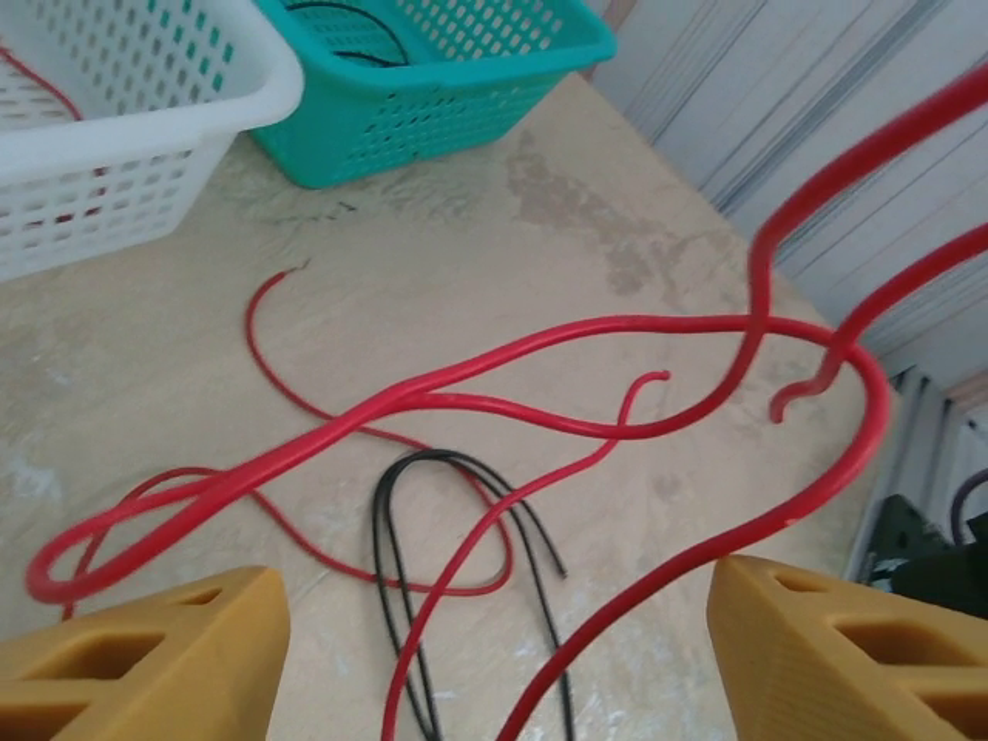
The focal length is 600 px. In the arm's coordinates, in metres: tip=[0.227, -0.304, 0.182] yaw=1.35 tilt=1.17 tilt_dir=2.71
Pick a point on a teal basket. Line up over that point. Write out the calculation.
Teal basket: at (412, 81)
Going straight down, the gripper lands at: (284, 720)
Gap right in the image ≈ -0.015 m (as if seen from straight overhead; perspective puts the point's pixel right of the landing spot)
Gap up in the image ≈ 0.243 m
Image right, in the arm's axes = (cos(yaw), sin(yaw)) = (cos(1.35), sin(1.35)) = (0.219, 0.976)
Image up, in the arm's axes = (-sin(yaw), cos(yaw)) = (-0.976, 0.219)
Move = gap right × image right + gap up × image up = -0.015 × (0.219, 0.976) + 0.243 × (-0.976, 0.219) = (-0.240, 0.039) m
Target = tip + move = (0.227, -0.304) + (-0.240, 0.039) = (-0.013, -0.265) m
Distance to move = √((-0.240)² + 0.039²) = 0.243 m
Lined up to begin with (within 0.02 m)? 0.243 ≥ 0.02, so no
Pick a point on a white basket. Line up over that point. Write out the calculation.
White basket: at (165, 77)
Going straight down, the gripper lands at: (284, 720)
Gap right in the image ≈ -0.118 m
Gap up in the image ≈ 0.243 m
Image right, in the arm's axes = (cos(yaw), sin(yaw)) = (cos(1.35), sin(1.35)) = (0.219, 0.976)
Image up, in the arm's axes = (-sin(yaw), cos(yaw)) = (-0.976, 0.219)
Move = gap right × image right + gap up × image up = -0.118 × (0.219, 0.976) + 0.243 × (-0.976, 0.219) = (-0.263, -0.062) m
Target = tip + move = (0.227, -0.304) + (-0.263, -0.062) = (-0.036, -0.366) m
Distance to move = √((-0.263)² + (-0.062)²) = 0.270 m
Lined up to begin with (within 0.02 m)? 0.270 ≥ 0.02, so no
